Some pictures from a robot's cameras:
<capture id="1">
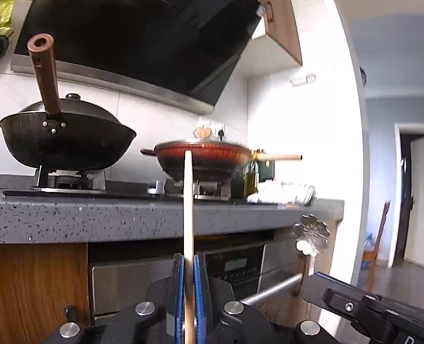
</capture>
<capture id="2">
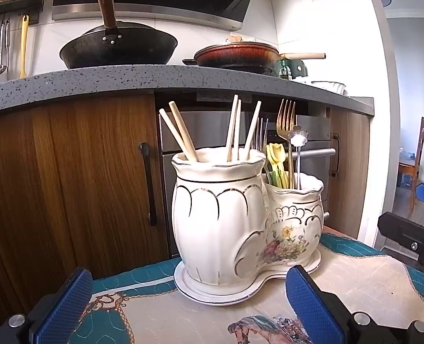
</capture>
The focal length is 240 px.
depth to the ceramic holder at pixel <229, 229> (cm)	19
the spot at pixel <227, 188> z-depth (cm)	19
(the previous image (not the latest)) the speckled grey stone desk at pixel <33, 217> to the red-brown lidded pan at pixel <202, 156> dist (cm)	52
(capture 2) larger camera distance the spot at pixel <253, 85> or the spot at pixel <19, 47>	spot at pixel <19, 47>
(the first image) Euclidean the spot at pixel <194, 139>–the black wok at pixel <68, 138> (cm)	37
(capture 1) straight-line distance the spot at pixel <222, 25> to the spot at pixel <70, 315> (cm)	109
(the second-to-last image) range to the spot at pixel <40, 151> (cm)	39
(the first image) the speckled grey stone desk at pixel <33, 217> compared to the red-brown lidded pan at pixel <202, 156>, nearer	speckled grey stone desk
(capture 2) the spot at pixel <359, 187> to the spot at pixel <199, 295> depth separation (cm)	78
